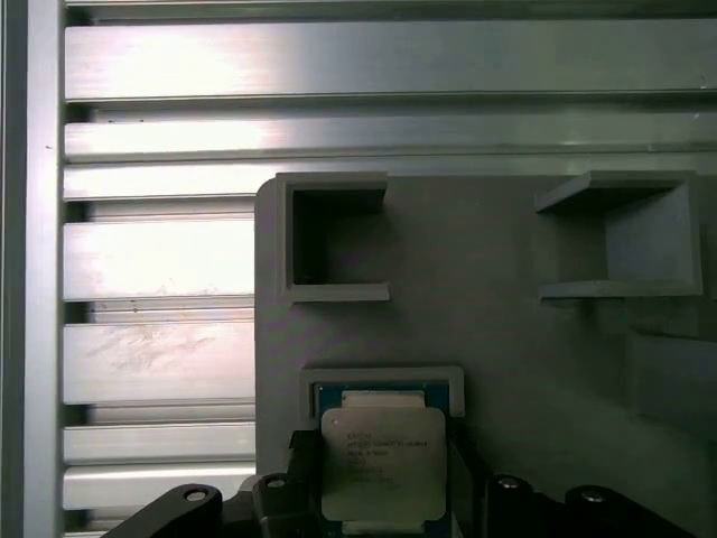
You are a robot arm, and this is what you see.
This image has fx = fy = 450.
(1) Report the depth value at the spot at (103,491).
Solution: 170mm
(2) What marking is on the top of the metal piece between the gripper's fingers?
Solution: It has a few lines of small, faint printed text.
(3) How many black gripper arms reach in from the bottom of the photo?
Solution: There are two, one on each side.
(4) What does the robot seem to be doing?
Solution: Picking up or placing a computer processor
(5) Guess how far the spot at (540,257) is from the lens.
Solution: 170mm
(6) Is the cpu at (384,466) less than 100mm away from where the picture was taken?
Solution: No
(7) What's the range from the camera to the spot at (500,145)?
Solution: 180mm
